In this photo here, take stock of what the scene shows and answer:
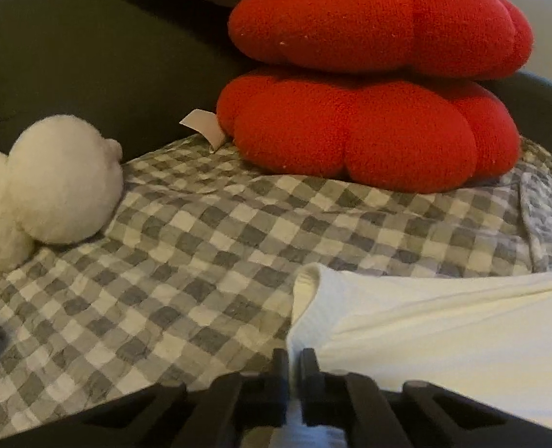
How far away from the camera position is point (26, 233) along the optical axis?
244mm

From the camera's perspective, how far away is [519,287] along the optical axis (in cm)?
18.2

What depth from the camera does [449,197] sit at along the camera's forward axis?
301 millimetres

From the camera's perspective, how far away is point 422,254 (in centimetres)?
24.2

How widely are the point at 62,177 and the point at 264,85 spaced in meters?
0.23

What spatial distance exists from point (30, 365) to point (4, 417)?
4.0 centimetres

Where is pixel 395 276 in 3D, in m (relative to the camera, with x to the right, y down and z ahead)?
(0.071, 0.031, 0.206)

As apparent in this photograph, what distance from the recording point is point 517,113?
0.46 meters

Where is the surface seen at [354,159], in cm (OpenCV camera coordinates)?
(6.7, -5.6, 30.7)

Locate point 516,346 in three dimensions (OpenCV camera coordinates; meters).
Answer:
(0.128, 0.061, 0.153)

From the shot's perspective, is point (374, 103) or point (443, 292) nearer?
point (443, 292)

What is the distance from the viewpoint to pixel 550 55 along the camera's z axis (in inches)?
53.96

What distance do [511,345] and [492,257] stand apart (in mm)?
87

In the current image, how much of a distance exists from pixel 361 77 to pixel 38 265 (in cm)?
33.9

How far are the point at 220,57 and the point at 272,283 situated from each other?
379 millimetres

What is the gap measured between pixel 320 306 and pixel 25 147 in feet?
0.81

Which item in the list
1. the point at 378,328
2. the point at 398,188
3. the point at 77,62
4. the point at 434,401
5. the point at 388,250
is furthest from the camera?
the point at 77,62

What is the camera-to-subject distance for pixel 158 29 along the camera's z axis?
0.42m

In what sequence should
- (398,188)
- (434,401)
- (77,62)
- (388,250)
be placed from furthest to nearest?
1. (77,62)
2. (398,188)
3. (388,250)
4. (434,401)

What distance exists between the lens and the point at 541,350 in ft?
0.49

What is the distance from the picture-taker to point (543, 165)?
0.45 metres

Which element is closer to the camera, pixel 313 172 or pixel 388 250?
pixel 388 250

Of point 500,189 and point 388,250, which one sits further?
point 500,189
